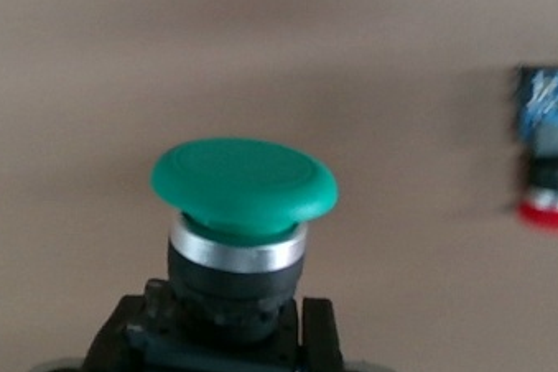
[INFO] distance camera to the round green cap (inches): 5.3
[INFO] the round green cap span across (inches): 1.6
